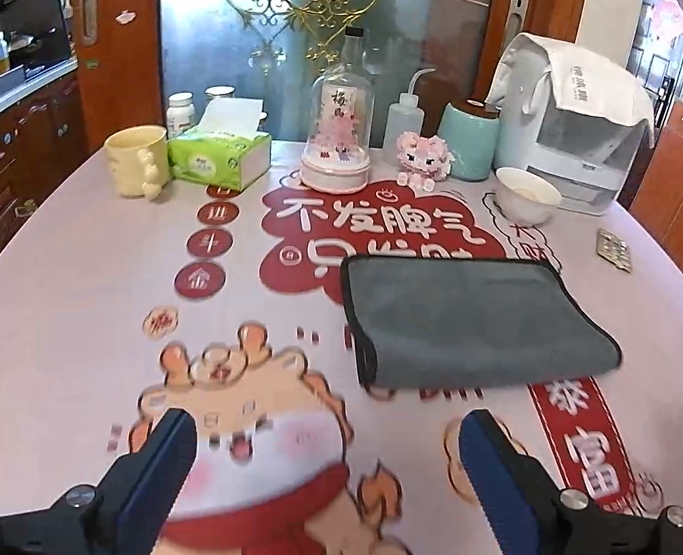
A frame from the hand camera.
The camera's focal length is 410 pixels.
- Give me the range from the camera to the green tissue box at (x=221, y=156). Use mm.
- Close to 532 mm.
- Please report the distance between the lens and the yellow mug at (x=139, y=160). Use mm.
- 480 mm or so.
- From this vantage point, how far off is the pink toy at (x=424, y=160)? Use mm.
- Roughly 614 mm.
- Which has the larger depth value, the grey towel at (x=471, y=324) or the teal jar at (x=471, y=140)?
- I think the teal jar.
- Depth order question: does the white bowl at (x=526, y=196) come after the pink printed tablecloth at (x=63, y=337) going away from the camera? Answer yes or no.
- Yes
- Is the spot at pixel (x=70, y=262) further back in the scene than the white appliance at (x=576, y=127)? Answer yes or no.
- No
